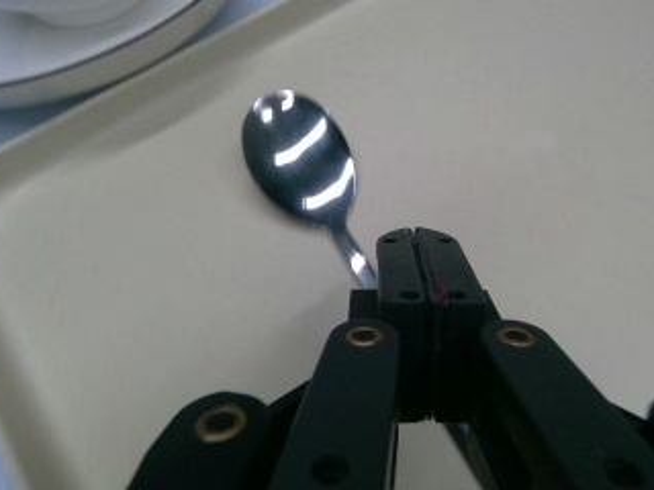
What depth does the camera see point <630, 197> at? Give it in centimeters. 14.9cm.
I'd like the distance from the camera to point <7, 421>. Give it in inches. 5.1in.
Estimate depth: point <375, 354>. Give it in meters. 0.068m.
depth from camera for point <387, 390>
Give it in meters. 0.060m.
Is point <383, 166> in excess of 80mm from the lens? Yes.
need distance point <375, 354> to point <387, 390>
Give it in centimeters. 0.9cm.
